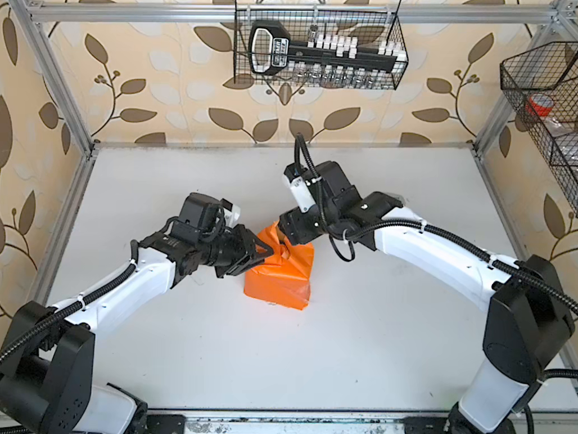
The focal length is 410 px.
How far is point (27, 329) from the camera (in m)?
0.443
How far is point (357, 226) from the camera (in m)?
0.617
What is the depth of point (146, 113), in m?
1.178
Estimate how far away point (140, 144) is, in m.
1.250
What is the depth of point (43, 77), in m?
1.051
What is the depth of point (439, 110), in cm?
116.2
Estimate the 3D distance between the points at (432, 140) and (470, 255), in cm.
82.1
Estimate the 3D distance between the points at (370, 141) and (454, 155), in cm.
24.4
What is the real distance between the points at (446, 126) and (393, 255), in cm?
75.1
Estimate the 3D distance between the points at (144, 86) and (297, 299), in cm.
68.0
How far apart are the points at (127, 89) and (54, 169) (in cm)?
28.1
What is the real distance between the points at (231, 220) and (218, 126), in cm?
48.7
